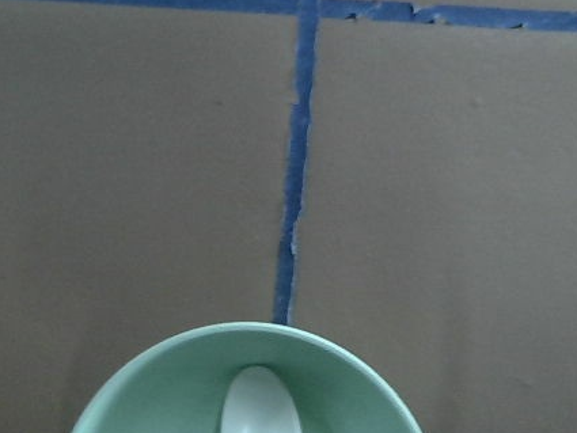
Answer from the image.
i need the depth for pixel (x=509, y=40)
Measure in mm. 288
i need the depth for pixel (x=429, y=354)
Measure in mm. 274
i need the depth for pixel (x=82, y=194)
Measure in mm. 297
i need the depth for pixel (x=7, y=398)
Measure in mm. 288
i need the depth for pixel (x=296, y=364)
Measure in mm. 247
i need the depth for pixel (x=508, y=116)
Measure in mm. 284
